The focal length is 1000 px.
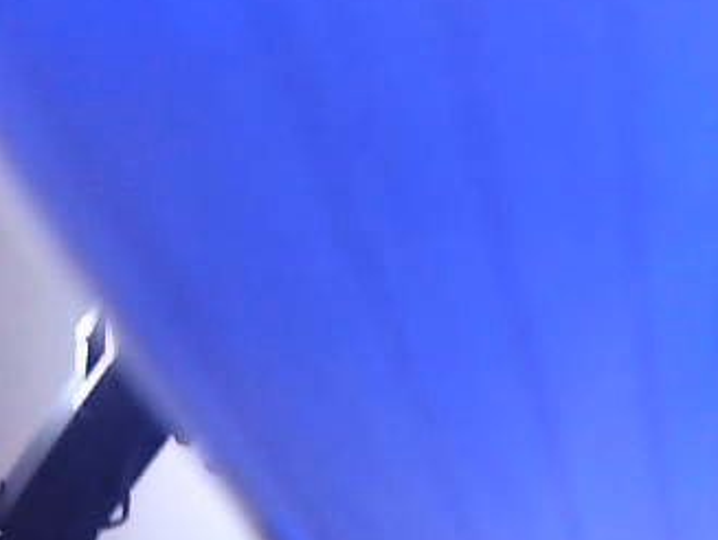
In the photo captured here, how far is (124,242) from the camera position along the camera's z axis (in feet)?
0.098

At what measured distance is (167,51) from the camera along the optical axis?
3.0cm

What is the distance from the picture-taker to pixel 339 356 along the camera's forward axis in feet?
0.101

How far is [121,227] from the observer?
0.099 ft

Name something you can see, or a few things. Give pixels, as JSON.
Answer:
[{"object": "drawer", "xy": [444, 143]}]

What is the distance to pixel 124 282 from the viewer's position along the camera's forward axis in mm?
30

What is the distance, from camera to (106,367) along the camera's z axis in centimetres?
49.8

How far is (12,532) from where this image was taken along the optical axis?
55.7 cm
